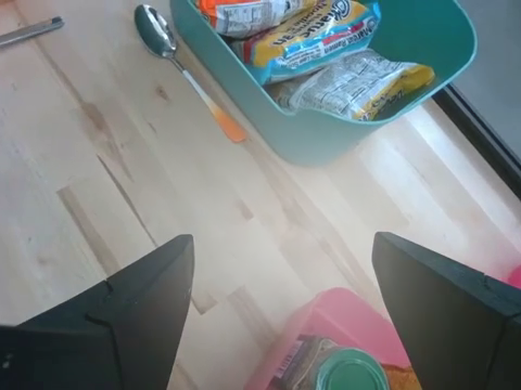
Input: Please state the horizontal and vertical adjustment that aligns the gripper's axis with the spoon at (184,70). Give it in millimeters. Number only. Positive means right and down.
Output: -87, -46
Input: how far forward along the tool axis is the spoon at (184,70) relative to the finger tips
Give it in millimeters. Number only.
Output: 287
